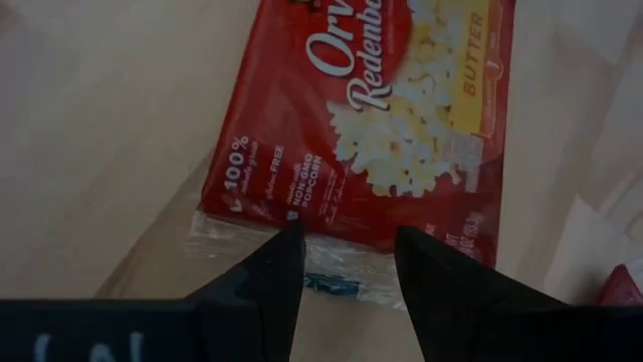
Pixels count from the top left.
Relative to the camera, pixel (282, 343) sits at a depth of 3 inches.
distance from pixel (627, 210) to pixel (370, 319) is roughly 5 inches
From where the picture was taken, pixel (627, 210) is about 6 inches away.
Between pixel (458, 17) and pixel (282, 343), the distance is 5 inches.
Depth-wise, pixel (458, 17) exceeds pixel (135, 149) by 1 inch.
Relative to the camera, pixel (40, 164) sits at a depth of 4 inches.
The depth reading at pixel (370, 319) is 4 inches.
